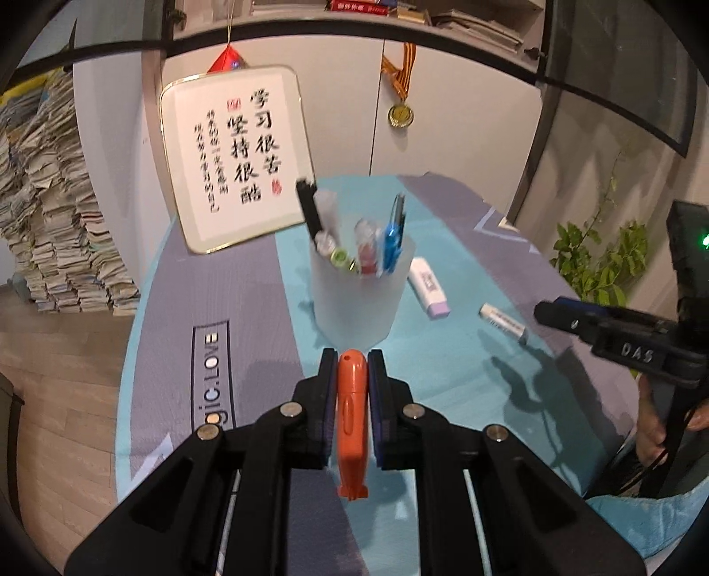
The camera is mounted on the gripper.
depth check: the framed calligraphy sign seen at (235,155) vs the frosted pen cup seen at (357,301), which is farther the framed calligraphy sign
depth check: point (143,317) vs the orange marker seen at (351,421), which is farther point (143,317)
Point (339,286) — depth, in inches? 7.0 in
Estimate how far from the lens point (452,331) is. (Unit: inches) 10.1 in
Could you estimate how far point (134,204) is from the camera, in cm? 49.8 cm
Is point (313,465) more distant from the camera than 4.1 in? no
